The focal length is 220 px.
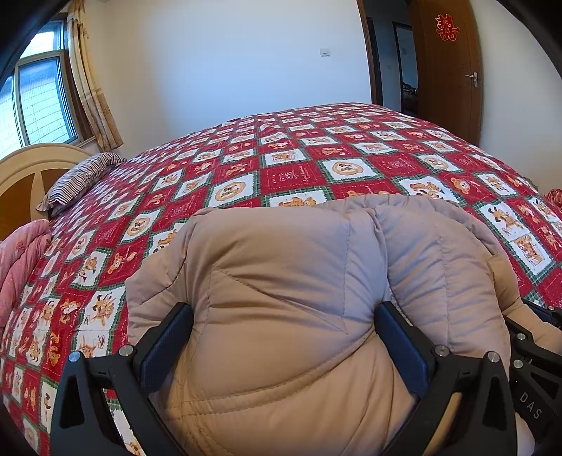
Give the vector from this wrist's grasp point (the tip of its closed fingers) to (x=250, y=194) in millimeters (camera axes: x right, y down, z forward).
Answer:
(-47, -105, 177)

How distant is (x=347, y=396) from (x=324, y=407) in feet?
0.036

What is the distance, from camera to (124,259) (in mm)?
252

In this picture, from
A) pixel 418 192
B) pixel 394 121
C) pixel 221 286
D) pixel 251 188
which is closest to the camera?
pixel 221 286

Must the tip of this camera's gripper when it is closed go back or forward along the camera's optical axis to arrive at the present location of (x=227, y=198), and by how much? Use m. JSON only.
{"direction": "forward", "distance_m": 0.182}

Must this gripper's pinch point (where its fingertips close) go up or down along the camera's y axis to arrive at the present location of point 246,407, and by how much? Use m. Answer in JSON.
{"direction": "down", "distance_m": 0.034}

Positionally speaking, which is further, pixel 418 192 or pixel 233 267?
pixel 418 192

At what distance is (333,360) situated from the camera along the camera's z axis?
0.282 ft

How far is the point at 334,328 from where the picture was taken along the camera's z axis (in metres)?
0.094

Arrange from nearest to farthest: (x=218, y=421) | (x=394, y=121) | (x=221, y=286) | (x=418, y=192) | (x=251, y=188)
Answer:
1. (x=218, y=421)
2. (x=221, y=286)
3. (x=418, y=192)
4. (x=251, y=188)
5. (x=394, y=121)

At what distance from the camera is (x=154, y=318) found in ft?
0.353

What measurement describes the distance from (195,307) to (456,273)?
0.150 meters

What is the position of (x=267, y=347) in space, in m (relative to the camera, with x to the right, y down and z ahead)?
(-0.007, 0.045, 0.086)

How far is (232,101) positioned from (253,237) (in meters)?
1.879

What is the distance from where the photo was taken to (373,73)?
4.804 ft

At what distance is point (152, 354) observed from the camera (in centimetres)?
6.4

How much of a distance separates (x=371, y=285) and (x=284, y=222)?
0.190 feet

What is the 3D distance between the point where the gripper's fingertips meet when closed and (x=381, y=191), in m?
0.215

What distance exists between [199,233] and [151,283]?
0.047m

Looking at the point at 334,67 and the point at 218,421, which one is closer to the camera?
the point at 218,421

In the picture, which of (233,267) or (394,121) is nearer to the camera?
(233,267)

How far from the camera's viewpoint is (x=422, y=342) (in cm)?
6.8

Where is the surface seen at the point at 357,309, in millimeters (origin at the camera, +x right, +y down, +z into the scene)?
(37, 34, 102)

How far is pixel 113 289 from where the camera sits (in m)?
0.209

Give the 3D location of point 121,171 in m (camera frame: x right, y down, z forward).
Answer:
(-0.796, -0.350, 0.802)

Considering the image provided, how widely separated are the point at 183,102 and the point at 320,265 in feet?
6.457

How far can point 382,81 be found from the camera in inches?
106.11
